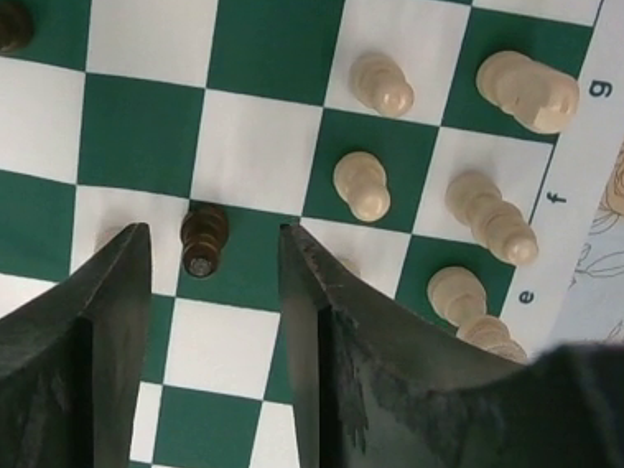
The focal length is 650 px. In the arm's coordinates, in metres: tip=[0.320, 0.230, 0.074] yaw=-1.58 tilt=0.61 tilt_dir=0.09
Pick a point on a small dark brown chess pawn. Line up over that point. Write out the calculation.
Small dark brown chess pawn: at (206, 236)
Spot straight below the gripper: (225, 170)
Offset right in the image ≈ -0.005 m
Offset up in the image ≈ -0.016 m
Image right, in the arm's axes = (cos(yaw), sin(yaw)) = (cos(-1.58), sin(-1.58)) = (-0.009, -1.000)
Image up, in the arm's axes = (-sin(yaw), cos(yaw)) = (1.000, -0.009)
Move = offset right · image right + offset up · image up = -0.005 · (-0.009, -1.000) + (-0.016) · (1.000, -0.009) = (-0.016, 0.005) m
Target = tip + move = (0.320, 0.230) + (-0.016, 0.005) = (0.304, 0.235) m
Length of the move = √((-0.016)² + 0.005²) = 0.017 m
Lined up already (within 0.02 m)? 0.017 < 0.02, so yes
